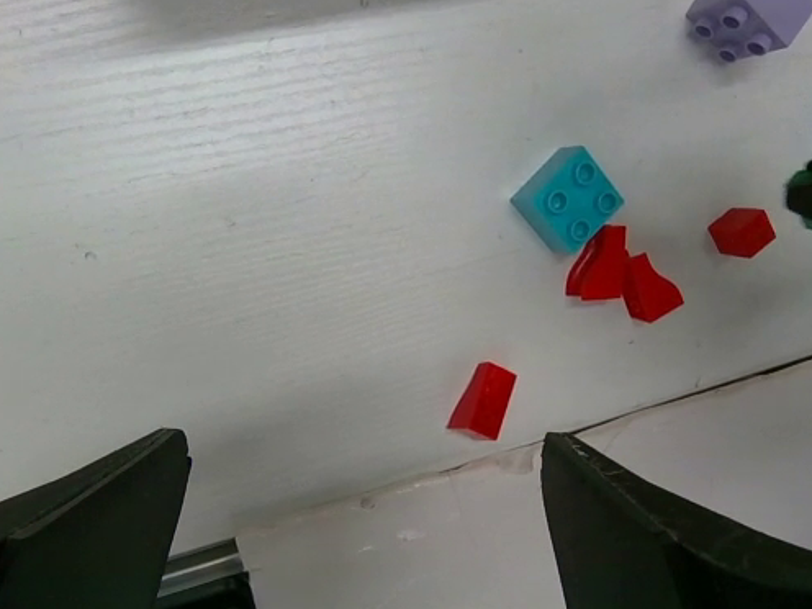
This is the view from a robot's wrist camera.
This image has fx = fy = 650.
How far forward is the purple lego at (747, 13), measured from the fingertips along where the gripper points?
(A) 7.3in
(B) 10.9in
-> A
Along the approach direction, how far must the gripper still advance to reach the light blue lego at (568, 198)?
(A) 16.0in
(B) 5.4in
(C) 3.1in
(D) 9.3in
-> B
does the gripper need to shift right to line up with the light blue lego at (568, 198)
(A) No
(B) Yes
-> B
How far ahead along the tool axis is the red lego at (478, 416) from the TCP?
(A) 5.4in
(B) 14.8in
(C) 3.3in
(D) 9.0in
-> C
Could you tell me how far to the left or right the purple lego at (747, 13) is from the fingers?
(A) left: 5.8in
(B) right: 5.8in
-> B
